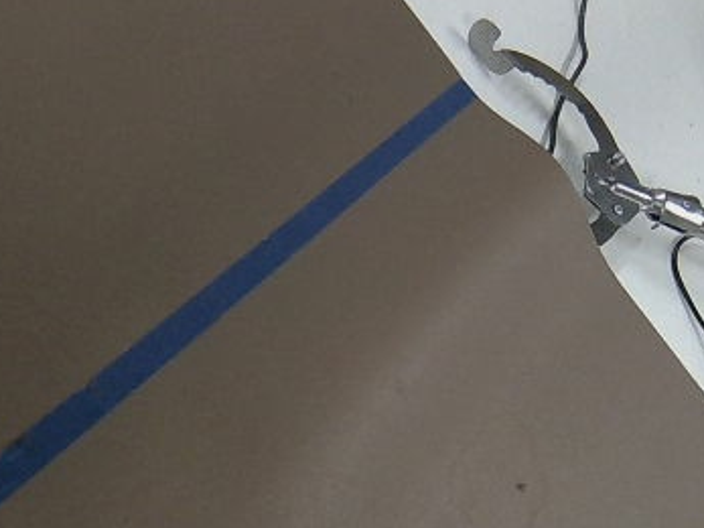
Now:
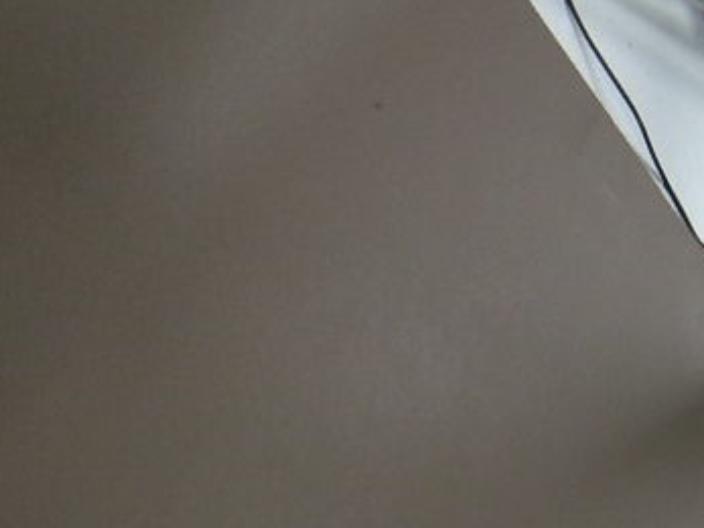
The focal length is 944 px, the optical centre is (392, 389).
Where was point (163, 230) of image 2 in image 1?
out of view
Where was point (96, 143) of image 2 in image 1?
out of view
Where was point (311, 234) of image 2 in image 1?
out of view
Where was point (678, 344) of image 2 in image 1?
out of view
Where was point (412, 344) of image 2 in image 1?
out of view
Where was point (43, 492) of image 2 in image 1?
out of view
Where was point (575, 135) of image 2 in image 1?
out of view
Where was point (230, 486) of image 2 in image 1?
out of view
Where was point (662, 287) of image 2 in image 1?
out of view
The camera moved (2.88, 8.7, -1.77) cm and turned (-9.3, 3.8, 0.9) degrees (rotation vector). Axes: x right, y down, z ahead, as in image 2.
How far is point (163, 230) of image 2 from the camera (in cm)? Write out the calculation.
In image 1: out of view, so can't triangulate
Estimated depth ≈ 29.5 cm
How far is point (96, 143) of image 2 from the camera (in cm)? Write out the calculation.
In image 1: out of view, so can't triangulate
Estimated depth ≈ 28.5 cm
